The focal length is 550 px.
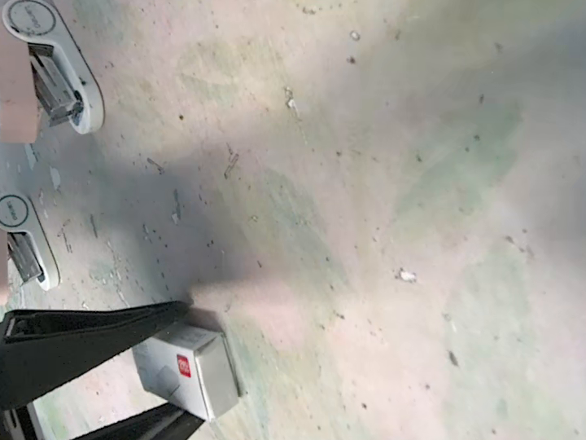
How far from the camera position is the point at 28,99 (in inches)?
8.91

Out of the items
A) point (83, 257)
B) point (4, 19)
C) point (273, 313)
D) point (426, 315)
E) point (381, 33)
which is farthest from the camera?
point (83, 257)

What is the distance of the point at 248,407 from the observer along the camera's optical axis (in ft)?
0.782

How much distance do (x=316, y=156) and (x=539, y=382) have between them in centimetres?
7.7

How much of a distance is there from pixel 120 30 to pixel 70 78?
0.045 m

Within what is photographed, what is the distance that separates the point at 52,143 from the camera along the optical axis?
307 mm

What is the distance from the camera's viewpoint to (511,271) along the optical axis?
0.132m

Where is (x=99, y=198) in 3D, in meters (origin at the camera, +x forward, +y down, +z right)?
(0.283, -0.011, -0.102)

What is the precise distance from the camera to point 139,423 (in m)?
0.232

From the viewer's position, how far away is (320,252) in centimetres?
17.5

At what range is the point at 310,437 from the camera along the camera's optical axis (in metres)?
0.211

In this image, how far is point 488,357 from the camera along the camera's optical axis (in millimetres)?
145

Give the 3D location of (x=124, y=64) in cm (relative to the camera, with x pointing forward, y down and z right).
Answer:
(22.4, -6.1, -7.1)

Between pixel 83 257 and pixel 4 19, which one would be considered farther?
pixel 83 257

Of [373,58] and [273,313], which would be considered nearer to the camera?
[373,58]

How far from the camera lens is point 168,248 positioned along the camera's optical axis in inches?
9.70

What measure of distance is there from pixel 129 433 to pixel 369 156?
15.5 centimetres

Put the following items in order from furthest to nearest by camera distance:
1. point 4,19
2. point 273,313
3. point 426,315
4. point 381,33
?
point 4,19 > point 273,313 > point 426,315 > point 381,33

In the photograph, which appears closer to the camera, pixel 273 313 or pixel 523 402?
pixel 523 402

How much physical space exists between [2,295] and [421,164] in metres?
0.306

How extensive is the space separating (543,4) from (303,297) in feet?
0.367

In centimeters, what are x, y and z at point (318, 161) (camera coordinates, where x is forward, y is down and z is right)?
(16.3, -1.7, 0.7)

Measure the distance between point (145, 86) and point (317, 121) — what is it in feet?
0.309
